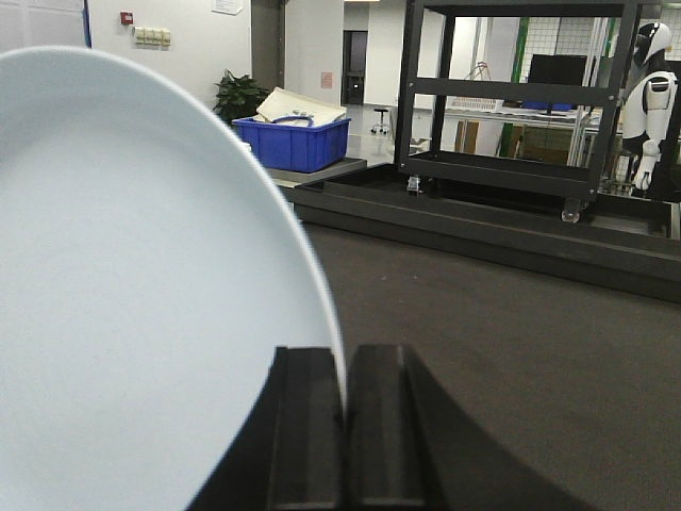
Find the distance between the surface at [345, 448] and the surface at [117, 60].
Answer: Around 11.6 cm
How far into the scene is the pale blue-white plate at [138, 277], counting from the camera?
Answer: Around 15.6 cm
